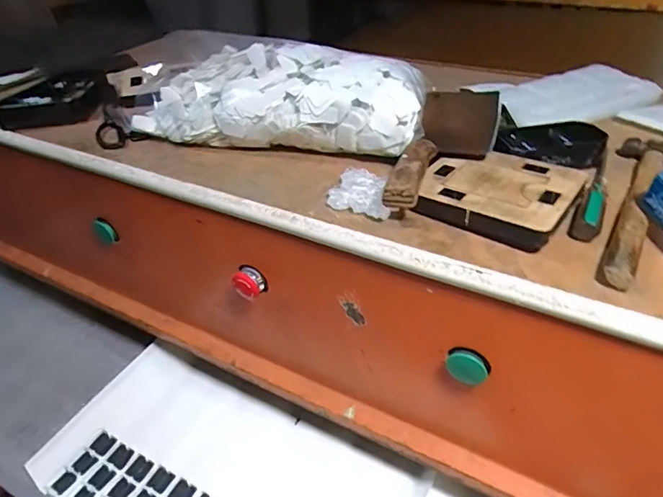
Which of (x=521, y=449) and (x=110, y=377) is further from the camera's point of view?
(x=110, y=377)

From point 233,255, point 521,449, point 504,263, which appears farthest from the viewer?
point 233,255

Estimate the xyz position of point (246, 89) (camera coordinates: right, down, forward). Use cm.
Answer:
(-10.6, -19.7, 57.8)

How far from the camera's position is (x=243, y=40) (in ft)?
2.095

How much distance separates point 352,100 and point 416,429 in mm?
395

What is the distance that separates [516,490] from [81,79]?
82.0 cm

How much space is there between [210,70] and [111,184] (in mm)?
204

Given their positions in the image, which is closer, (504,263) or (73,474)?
(504,263)

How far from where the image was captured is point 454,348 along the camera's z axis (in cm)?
46.1

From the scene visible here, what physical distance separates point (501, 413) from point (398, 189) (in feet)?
0.844

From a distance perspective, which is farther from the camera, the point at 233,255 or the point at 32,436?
the point at 32,436

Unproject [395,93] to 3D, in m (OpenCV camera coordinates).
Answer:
(0.074, -0.179, 0.539)

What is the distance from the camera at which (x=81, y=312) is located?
0.886 m

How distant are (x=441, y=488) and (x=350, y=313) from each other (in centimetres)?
28.1

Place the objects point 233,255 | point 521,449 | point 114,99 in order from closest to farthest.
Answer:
point 521,449
point 233,255
point 114,99

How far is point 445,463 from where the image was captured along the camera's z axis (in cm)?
54.5

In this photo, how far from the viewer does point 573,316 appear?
366mm

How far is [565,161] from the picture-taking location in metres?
0.531

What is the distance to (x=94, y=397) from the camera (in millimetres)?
716

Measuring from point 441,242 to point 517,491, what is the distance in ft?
0.981

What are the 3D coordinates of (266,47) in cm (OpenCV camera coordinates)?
(-8.9, -27.4, 63.7)

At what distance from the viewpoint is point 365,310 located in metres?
0.495

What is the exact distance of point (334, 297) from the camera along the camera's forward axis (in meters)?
0.505
